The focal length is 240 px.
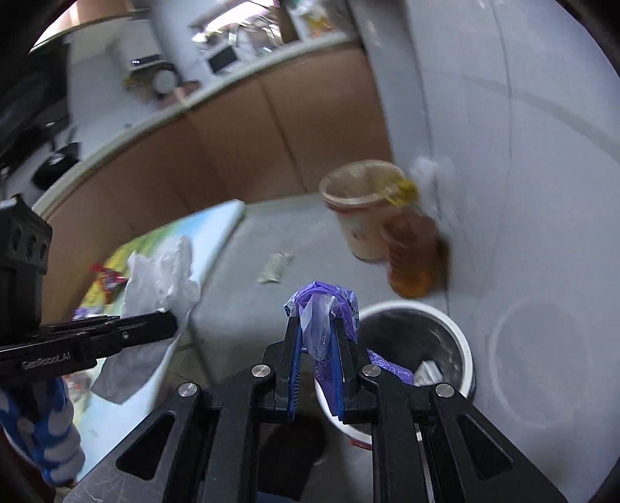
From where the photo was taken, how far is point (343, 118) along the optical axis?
0.84 metres

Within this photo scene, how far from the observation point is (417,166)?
0.70 meters

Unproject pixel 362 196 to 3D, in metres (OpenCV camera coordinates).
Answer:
(0.175, -0.246, 0.848)

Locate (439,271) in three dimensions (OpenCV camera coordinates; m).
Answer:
(0.411, 0.027, 0.717)

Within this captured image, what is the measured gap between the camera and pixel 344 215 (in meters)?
0.72

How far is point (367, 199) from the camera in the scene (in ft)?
2.08

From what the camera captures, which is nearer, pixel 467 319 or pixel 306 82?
pixel 467 319

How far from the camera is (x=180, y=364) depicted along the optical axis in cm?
77.8

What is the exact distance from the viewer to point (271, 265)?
100.7 cm

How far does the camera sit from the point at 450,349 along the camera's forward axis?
1.105 ft

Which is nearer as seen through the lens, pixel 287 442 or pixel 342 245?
pixel 287 442

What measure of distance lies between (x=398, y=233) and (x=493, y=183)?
367 millimetres

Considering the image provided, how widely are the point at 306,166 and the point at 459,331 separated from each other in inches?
38.01

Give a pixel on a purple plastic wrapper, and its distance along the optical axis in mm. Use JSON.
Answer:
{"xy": [321, 302], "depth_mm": 121}

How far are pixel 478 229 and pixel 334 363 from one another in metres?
0.34

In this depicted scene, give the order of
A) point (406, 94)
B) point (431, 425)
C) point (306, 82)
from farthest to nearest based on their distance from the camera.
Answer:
point (306, 82) > point (406, 94) > point (431, 425)

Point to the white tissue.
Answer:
(162, 279)

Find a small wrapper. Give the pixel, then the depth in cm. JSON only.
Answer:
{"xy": [275, 266], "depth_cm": 99.4}

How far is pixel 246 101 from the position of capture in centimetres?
85.2

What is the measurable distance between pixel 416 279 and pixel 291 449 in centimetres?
53.1
